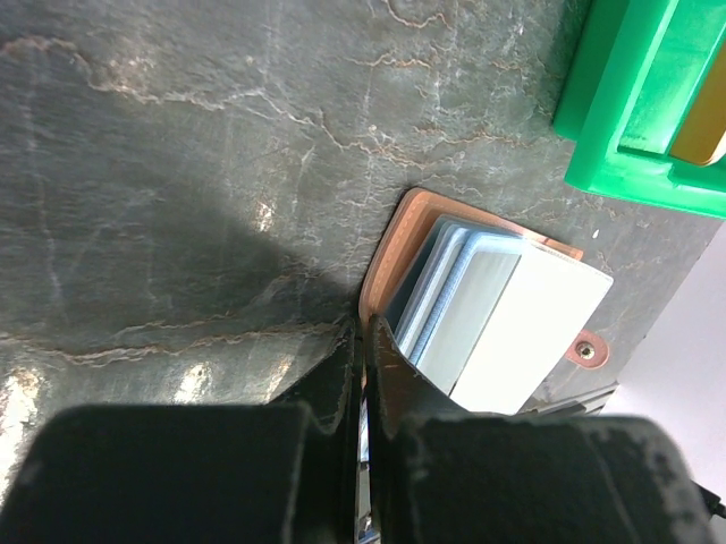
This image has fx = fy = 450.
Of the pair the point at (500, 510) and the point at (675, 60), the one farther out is the point at (675, 60).
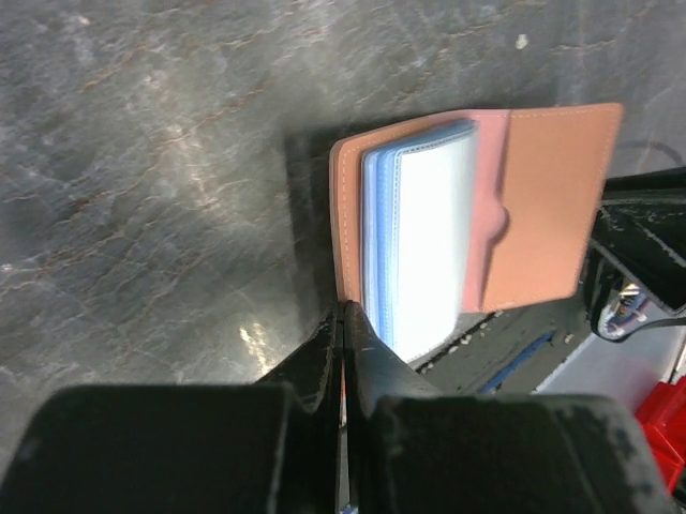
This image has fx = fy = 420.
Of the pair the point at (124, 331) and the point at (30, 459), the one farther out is the point at (124, 331).
